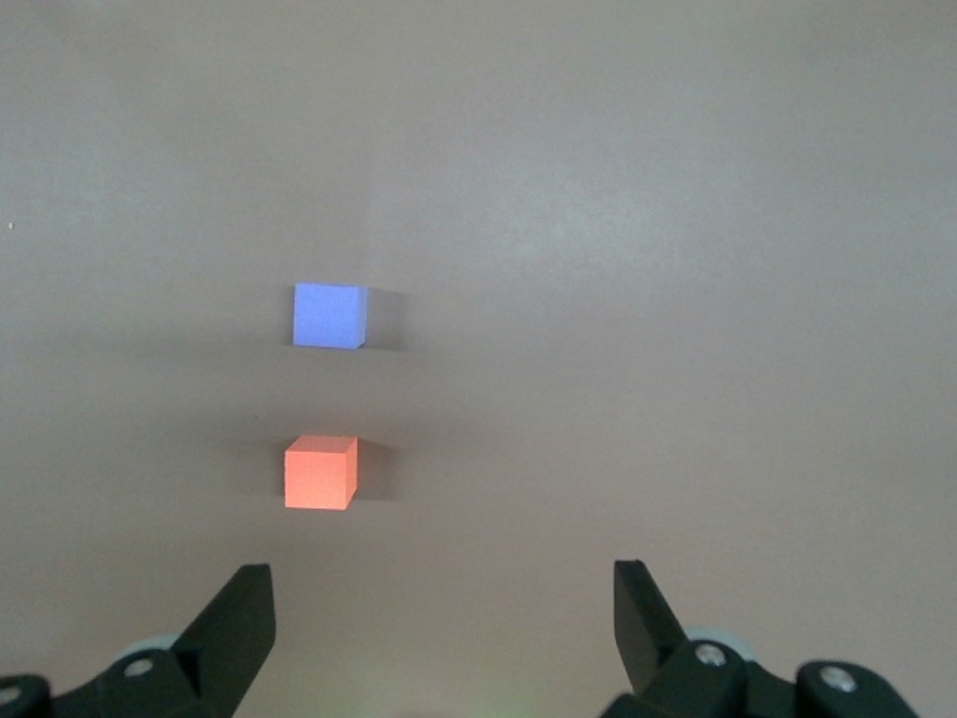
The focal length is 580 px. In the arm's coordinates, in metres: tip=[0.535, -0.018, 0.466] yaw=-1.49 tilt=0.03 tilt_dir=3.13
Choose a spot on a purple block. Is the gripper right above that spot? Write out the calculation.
Purple block: pixel (328, 316)
Going straight down, the gripper lands at: (469, 355)
Offset right in the picture: about -0.133 m
Offset up in the picture: about 0.049 m
Picture right, in the arm's axes = (cos(yaw), sin(yaw)) = (cos(-1.49), sin(-1.49)) = (0.081, -0.997)
Picture up, in the arm's axes = (-sin(yaw), cos(yaw)) = (0.997, 0.081)
Move = offset right * picture right + offset up * picture up = -0.133 * (0.081, -0.997) + 0.049 * (0.997, 0.081) = (0.038, 0.137) m
New position = tip + move = (0.535, -0.018) + (0.038, 0.137) = (0.573, 0.119) m
Distance to move = sqrt(0.038^2 + 0.137^2) = 0.142 m
Lined up (within 0.02 m)? 0.142 >= 0.02, so no
